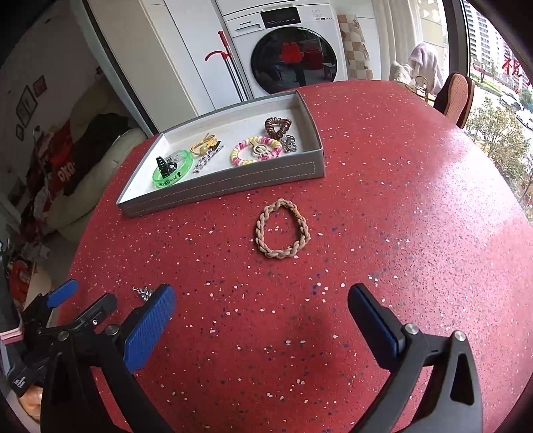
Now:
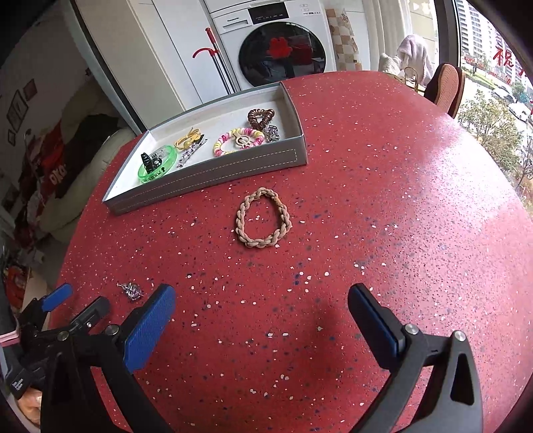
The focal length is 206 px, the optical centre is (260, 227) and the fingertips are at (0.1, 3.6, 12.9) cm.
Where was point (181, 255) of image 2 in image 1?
[199, 262]
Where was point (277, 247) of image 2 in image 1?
[296, 258]
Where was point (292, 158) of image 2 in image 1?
[310, 170]
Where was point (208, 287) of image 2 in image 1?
[227, 295]
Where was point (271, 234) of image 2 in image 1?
[290, 246]
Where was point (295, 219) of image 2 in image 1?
[314, 232]
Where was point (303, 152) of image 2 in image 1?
[322, 164]
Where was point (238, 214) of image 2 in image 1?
[258, 224]
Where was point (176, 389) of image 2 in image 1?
[192, 393]
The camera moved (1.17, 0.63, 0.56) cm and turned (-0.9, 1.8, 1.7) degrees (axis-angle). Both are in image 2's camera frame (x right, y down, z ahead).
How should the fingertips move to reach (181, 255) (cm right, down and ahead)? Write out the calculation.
Match in image 1: (199, 262)
Lens distortion: too large to triangulate
Estimated depth: about 18.7 cm
Right of the camera: about -7.7 cm
Down from the camera: about 2.7 cm
Offset = (right, down, depth) - fingertips = (-7.7, 2.7, 18.7) - (0.1, 3.6, 12.9) = (-7.8, -0.9, 5.8) cm
Between the fingers? no
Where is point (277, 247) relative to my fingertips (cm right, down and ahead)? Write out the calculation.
Match in image 1: (296, 258)
Lens distortion: small
Without the rotation = (296, 258) rotated by (0.9, -1.8, -1.7) degrees = (290, 254)
Disparity in x = 290 - 277 = 13 px
Pixels from centre = 290 - 260 = 30 px
Depth = (focal length * move right - pixels from centre * move ahead) / disparity = (206 * 1.17 - 30 * 0.56) / 13 = (241.02 - 16.8) / 13 = 224.22 / 13 = 17.2 cm
Right of the camera = (x - centre x) * depth / focal length = (277 - 260) * 17.2 / 206 = 1.4 cm
Down from the camera = (y - centre y) * depth / focal length = (247 - 227) * 17.2 / 206 = 1.7 cm
Offset = (right, down, depth) - fingertips = (1.4, 1.7, 17.2) - (0.1, 3.6, 12.9) = (1.3, -1.9, 4.3) cm
Between the fingers? no
